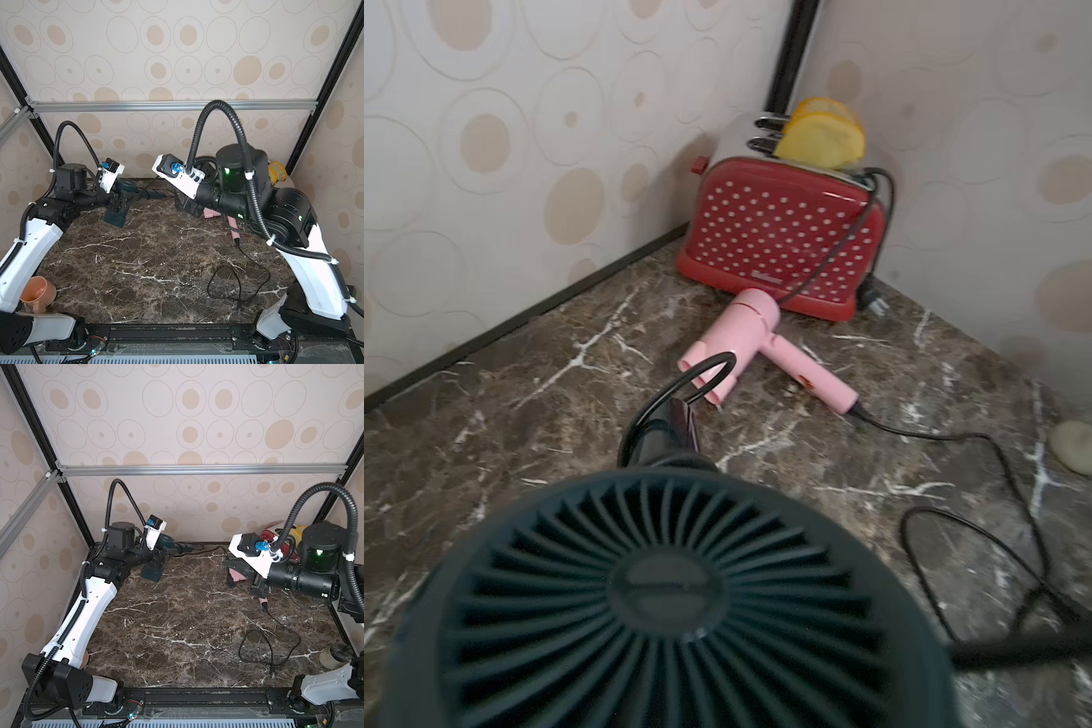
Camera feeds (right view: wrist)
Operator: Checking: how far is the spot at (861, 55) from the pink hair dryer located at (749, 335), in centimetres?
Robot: Looks like 47.2 centimetres.
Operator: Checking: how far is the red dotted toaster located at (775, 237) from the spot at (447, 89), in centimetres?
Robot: Looks like 40.7 centimetres.
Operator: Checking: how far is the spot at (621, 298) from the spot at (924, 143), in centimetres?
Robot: Looks like 51.7 centimetres.
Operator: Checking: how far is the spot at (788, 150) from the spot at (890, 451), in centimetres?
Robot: Looks like 37.8 centimetres.
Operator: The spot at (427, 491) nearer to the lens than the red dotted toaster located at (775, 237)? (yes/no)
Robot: Yes
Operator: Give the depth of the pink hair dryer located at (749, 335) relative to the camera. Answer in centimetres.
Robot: Its depth is about 55.0 centimetres.
